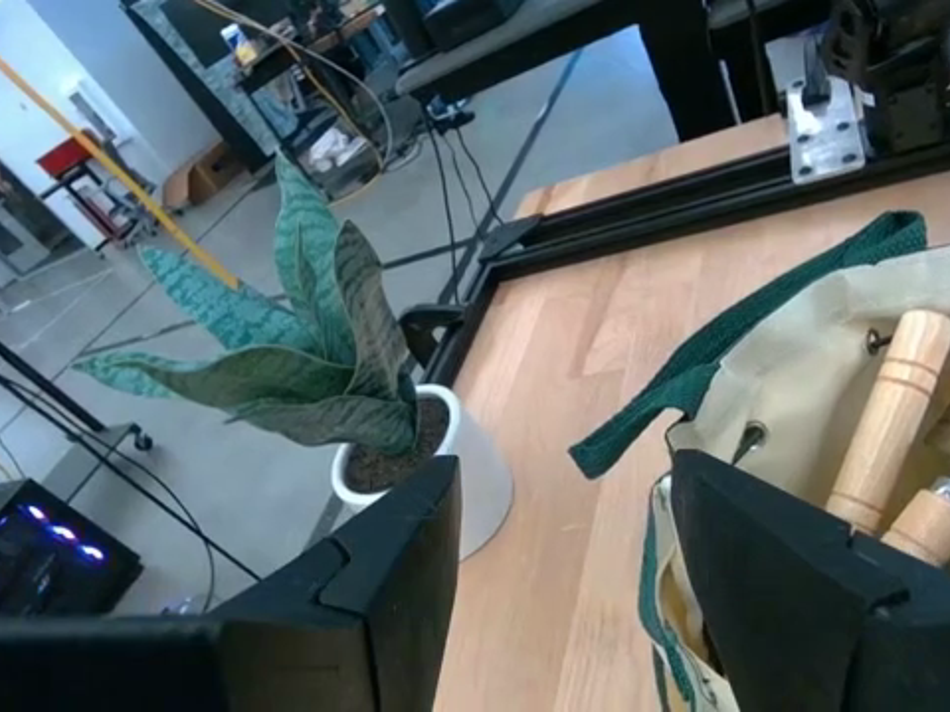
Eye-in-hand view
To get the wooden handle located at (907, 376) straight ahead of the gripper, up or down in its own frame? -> Shift down.
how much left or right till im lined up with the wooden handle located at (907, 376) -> Looks like 123 mm right.
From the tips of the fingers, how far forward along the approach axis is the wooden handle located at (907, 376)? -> Roughly 99 mm ahead of the tips.
